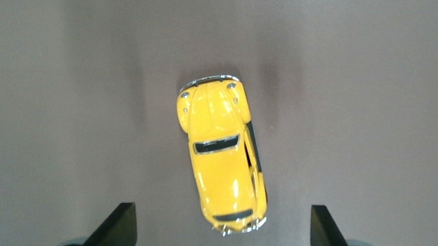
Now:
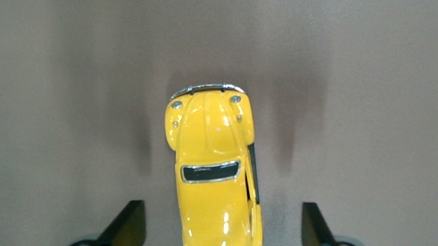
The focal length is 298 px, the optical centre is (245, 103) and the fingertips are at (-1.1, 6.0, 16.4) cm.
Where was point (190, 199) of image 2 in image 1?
[203, 168]
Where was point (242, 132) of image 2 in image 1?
[239, 112]
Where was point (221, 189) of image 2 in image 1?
[226, 157]
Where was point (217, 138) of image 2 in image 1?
[219, 118]
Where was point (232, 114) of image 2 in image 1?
[229, 98]
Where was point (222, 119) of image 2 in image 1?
[222, 103]
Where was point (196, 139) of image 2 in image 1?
[203, 121]
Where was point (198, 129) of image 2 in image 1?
[203, 113]
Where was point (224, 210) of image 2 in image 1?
[230, 175]
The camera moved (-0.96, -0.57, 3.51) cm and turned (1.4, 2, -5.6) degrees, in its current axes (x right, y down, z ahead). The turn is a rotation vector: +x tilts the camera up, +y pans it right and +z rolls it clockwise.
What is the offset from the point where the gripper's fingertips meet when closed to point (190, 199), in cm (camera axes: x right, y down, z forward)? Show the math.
Match in image 1: (203, 168)
Lens distortion: small
Corrected for the turn = (203, 168) rotated by (-1.4, -2, 5.6) degrees = (185, 171)
Parallax in y = 171 - 199 = -28 px
Pixels from centre = 171 - 103 = 68 px
Depth = (focal length · move down - pixels from centre · move ahead) / parallax = (298 · (-0.57) - 68 · 3.51) / (-28) = (-169.86 - 238.68) / (-28) = -408.54 / (-28) = 14.6 cm
Right of the camera = (x - centre x) · depth / focal length = (190 - 245) · 14.6 / 298 = -2.7 cm
Down from the camera = (y - centre y) · depth / focal length = (199 - 103) · 14.6 / 298 = 4.7 cm
From the fingertips = (right, down, depth) - fingertips = (-2.7, 4.7, 14.6) - (-1.1, 6.0, 16.4) = (-1.6, -1.3, -1.8) cm
If I closed now, would that point be between the fingertips? maybe
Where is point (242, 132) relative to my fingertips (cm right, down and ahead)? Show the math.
Match in image 1: (239, 112)
Lens distortion: small
Corrected for the turn = (239, 112) rotated by (-1.4, -2, 5.6) degrees = (227, 118)
Parallax in x = 227 - 242 = -15 px
Pixels from centre = 227 - 245 = -18 px
Depth = (focal length · move right - pixels from centre · move ahead) / parallax = (298 · (-0.96) - (-18) · 3.51) / (-15) = (-286.08 - (-63.18)) / (-15) = -222.9 / (-15) = 14.9 cm
Right of the camera = (x - centre x) · depth / focal length = (242 - 245) · 14.9 / 298 = -0.2 cm
Down from the camera = (y - centre y) · depth / focal length = (132 - 103) · 14.9 / 298 = 1.5 cm
From the fingertips = (right, down, depth) - fingertips = (-0.2, 1.5, 14.9) - (-1.1, 6.0, 16.4) = (0.9, -4.5, -1.5) cm
If I closed now, would that point be between the fingertips? no
